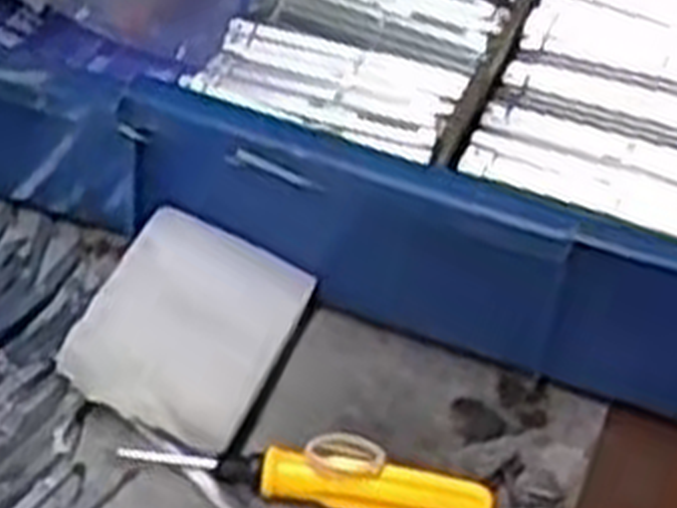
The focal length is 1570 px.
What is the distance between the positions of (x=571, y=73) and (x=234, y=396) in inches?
6.54

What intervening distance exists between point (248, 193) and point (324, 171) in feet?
0.113

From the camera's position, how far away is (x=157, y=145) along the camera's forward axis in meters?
0.508

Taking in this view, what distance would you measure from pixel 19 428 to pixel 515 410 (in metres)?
0.160

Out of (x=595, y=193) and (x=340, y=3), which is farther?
(x=340, y=3)

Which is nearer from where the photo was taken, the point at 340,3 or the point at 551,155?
the point at 551,155

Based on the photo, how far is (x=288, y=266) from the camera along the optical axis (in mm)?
532

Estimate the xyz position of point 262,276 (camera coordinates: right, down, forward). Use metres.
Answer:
(-0.026, 0.007, 0.531)

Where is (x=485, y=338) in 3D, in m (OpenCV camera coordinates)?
(0.047, 0.027, 0.518)

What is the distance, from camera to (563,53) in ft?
1.824

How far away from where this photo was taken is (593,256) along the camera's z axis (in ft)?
1.549

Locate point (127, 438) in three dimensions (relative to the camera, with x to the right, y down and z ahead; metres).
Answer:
(-0.066, 0.058, 0.489)

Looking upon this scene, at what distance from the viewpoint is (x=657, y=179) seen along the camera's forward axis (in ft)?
1.673

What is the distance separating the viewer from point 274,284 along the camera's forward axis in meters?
0.531

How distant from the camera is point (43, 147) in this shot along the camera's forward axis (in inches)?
21.00

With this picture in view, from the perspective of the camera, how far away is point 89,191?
0.547 metres

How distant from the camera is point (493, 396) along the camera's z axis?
1.708ft

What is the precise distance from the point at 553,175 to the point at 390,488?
4.45 inches

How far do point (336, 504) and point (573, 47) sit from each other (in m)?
0.188

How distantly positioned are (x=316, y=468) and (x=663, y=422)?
118mm
